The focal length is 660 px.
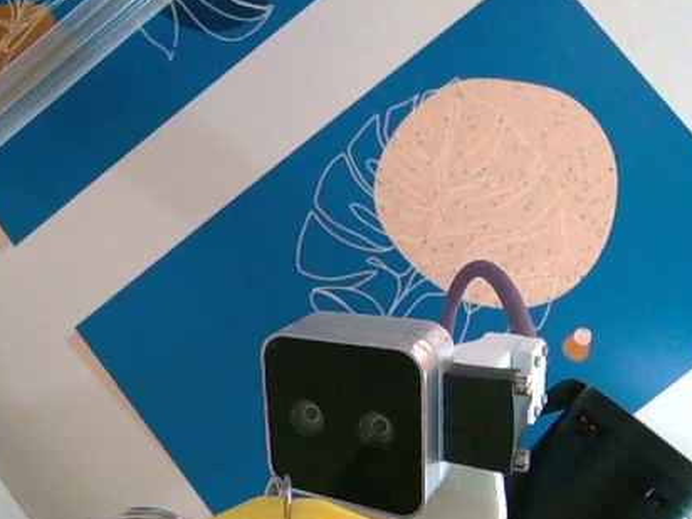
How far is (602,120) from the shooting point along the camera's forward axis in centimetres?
69.2

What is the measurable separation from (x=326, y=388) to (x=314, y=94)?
1.893 feet

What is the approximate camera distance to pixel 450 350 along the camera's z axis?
0.520 ft

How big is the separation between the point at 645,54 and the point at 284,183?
1.257 feet

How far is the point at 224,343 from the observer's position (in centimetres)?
67.5

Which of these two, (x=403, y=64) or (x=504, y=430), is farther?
(x=403, y=64)

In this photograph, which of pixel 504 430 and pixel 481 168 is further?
pixel 481 168

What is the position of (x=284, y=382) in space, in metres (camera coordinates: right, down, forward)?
(-0.015, 0.030, 0.158)

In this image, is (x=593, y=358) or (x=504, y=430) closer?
(x=504, y=430)

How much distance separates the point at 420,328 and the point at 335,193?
0.537 meters

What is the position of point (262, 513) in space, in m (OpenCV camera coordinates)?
(-0.011, 0.033, 0.083)

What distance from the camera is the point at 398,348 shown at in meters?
0.145

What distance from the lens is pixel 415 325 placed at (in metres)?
0.158

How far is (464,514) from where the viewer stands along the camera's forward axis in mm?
158

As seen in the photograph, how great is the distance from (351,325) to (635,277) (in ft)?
1.945

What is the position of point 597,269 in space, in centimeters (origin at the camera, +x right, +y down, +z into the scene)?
(24.7, 1.1, 68.2)

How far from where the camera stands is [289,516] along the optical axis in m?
0.082

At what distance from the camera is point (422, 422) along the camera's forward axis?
147mm

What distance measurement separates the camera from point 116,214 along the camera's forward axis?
2.245 feet

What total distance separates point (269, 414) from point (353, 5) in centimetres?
62.0

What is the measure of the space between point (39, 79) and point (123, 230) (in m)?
0.181
